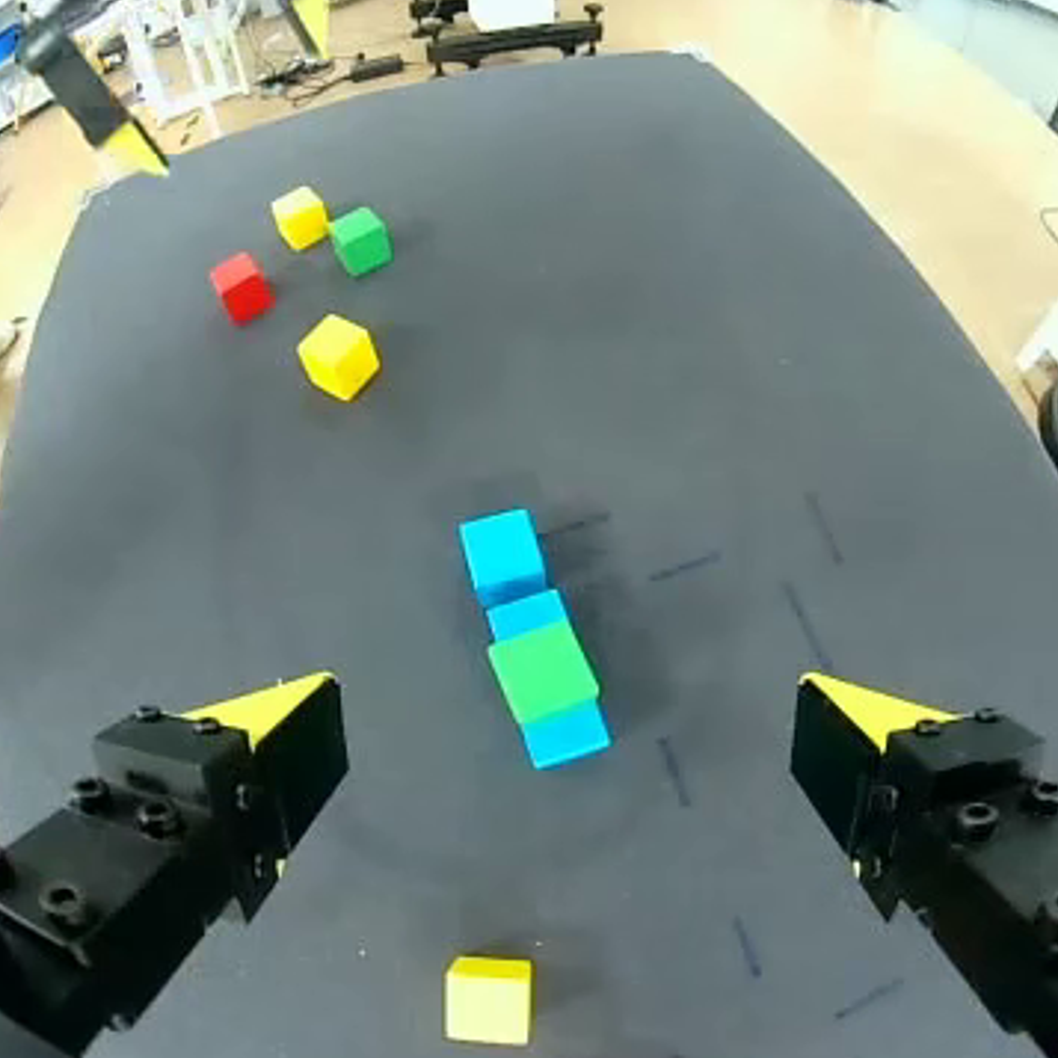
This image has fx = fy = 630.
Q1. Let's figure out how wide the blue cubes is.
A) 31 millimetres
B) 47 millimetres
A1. A

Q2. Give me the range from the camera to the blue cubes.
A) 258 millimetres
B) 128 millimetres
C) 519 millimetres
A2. A

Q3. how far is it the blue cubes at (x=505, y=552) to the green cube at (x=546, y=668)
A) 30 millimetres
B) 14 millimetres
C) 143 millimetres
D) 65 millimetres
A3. D

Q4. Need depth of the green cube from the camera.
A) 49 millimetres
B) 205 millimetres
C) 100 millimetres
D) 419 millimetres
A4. B

